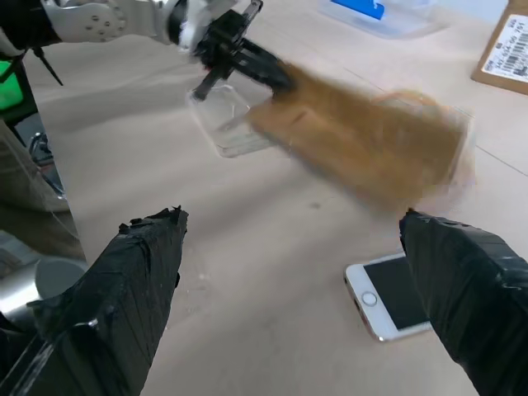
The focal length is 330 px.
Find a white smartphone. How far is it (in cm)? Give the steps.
Location: (388, 303)
Endpoints: (372, 261), (400, 338)
Span in the image = √((400 − 372)² + (338 − 261)²) = 82 px
Physical span ≈ 5.4 cm
Depth = focal length × physical span ÷ span in the image = 330 × 5.4 ÷ 82 = 21.7 cm
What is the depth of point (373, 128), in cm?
31.1
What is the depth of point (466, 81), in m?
0.44
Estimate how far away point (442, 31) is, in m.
0.54
